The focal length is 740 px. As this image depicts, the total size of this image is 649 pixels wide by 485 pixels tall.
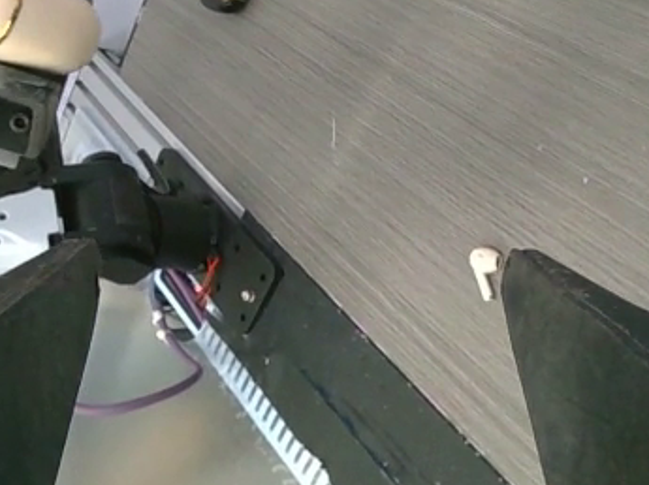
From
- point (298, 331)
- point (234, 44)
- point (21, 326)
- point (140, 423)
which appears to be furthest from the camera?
point (140, 423)

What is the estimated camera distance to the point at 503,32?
45.0cm

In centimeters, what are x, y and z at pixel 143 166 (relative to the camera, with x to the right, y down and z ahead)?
(-17.7, -7.5, 71.6)

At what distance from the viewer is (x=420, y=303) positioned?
49.2 centimetres

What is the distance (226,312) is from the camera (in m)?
0.619

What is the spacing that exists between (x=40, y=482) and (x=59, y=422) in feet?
0.036

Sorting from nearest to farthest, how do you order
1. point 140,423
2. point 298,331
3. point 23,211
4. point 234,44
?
point 23,211 → point 298,331 → point 234,44 → point 140,423

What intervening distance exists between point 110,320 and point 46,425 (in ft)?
2.175

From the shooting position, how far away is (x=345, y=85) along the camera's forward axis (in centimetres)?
54.2

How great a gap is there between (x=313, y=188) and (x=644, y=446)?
480mm

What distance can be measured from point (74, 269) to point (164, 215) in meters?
0.459

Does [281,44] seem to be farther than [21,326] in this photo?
Yes

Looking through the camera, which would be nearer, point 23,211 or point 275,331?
point 23,211

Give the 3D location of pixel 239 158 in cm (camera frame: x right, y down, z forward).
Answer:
(-7.2, -7.2, 62.4)

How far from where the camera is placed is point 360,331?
0.526 m

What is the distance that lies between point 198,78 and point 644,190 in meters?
0.418

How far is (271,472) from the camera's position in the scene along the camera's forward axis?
0.584m

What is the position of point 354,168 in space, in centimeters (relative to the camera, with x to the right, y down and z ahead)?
(2.2, -5.5, 53.4)

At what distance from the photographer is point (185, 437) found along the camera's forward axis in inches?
26.16

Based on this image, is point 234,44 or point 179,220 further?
point 234,44

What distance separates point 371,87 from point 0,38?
1.248ft

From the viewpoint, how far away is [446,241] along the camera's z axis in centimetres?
47.8

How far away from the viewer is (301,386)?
562mm
